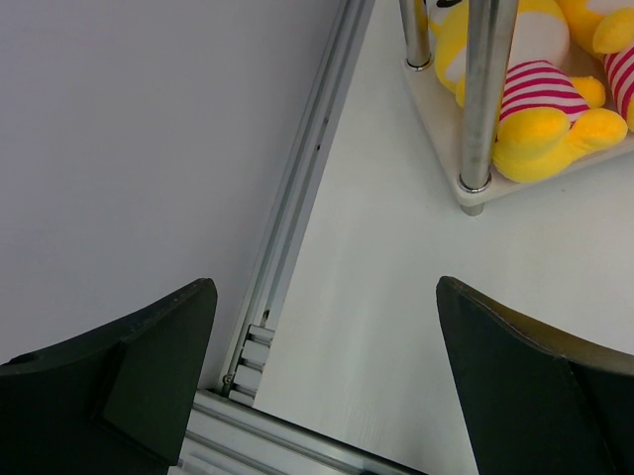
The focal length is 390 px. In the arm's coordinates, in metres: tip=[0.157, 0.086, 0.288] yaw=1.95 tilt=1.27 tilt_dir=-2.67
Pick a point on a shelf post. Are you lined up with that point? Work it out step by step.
Shelf post: pixel (491, 17)
Spot straight below the gripper: (407, 354)
Error right in the picture ~ 0.082 m
Error up in the picture ~ 0.134 m
Picture right, in the arm's axes = (cos(yaw), sin(yaw)) = (cos(1.95), sin(1.95)) = (-0.370, 0.929)
Picture up, in the arm's axes = (-sin(yaw), cos(yaw)) = (-0.929, -0.370)
Move = error right * picture right + error up * picture up = 0.082 * (-0.370, 0.929) + 0.134 * (-0.929, -0.370) = (-0.155, 0.027) m
Target = tip + move = (0.157, 0.086) + (-0.155, 0.027) = (0.002, 0.113) m
Distance to move = sqrt((-0.155)**2 + 0.027**2) = 0.157 m
Lined up (within 0.02 m)? 0.157 >= 0.02, so no
